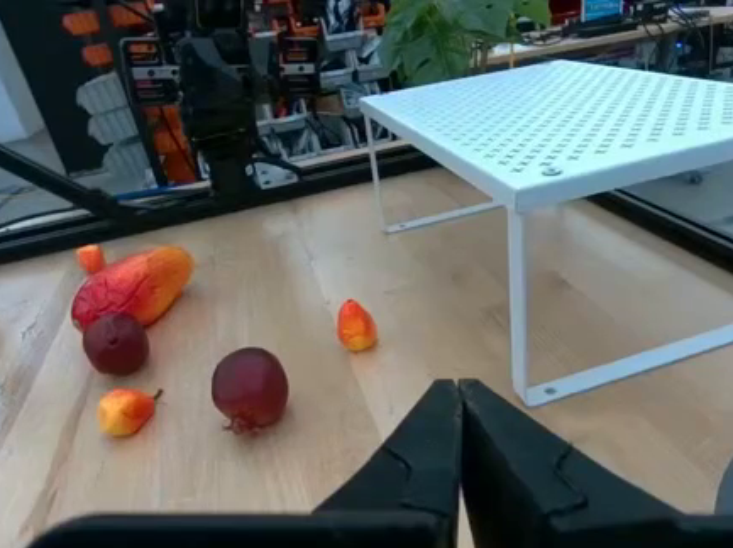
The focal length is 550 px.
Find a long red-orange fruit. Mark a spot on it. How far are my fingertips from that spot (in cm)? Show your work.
Where the fingertips would meet: pixel (453, 401), depth ≈ 10.9 cm
Long red-orange fruit: pixel (136, 286), depth ≈ 43.8 cm
Forward = object depth − fingertip depth = 43.8 − 10.9 = 32.9 cm
Right of the fingertips ≈ -22.2 cm
Down from the fingertips ≈ -3.6 cm
Total distance = √(forward² + right² + down²) = √(32.9² + (-22.2)² + (-3.6)²) = 39.9 cm
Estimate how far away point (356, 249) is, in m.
0.51
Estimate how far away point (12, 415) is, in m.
0.36
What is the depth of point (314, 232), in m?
0.56
